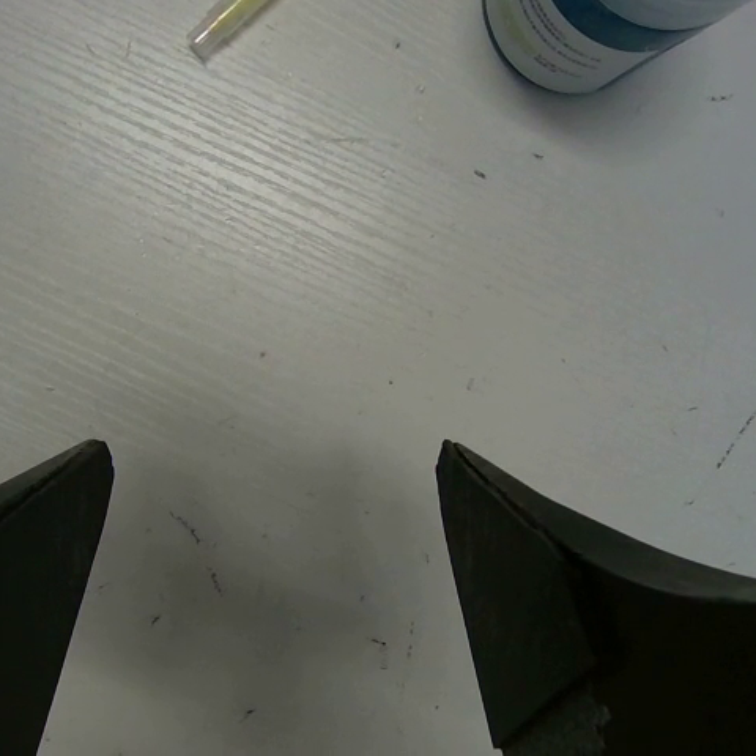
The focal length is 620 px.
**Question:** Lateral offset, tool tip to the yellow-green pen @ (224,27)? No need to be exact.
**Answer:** 0.02 m to the left

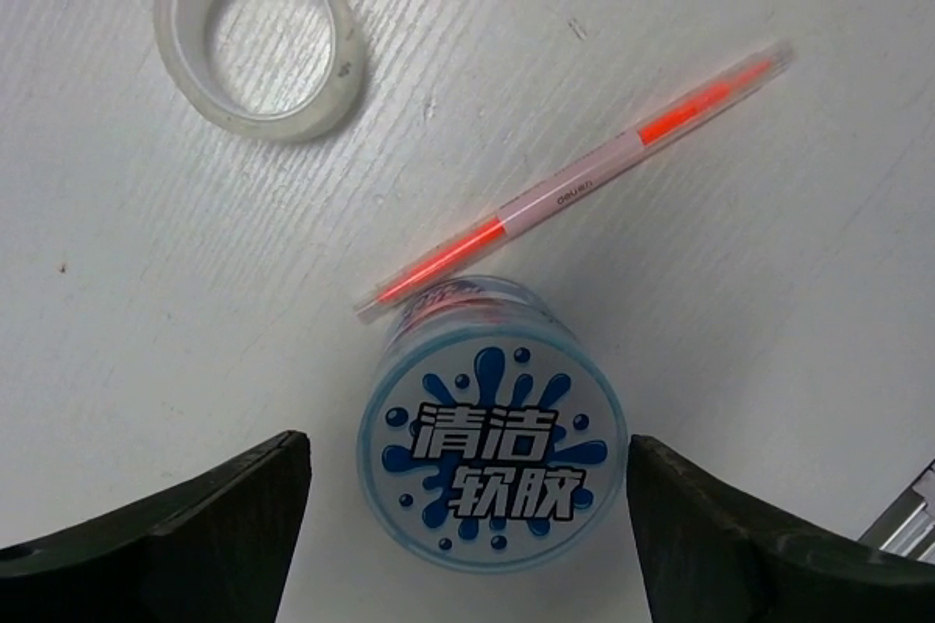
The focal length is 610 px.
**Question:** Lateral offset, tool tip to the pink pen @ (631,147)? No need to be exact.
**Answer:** 0.05 m to the right

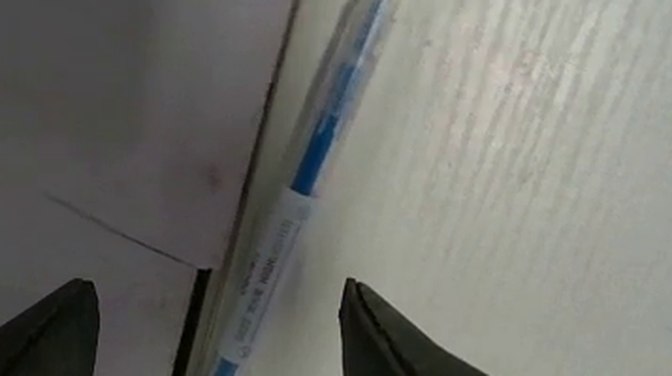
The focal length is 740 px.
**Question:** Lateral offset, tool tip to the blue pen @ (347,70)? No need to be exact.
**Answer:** 0.03 m to the right

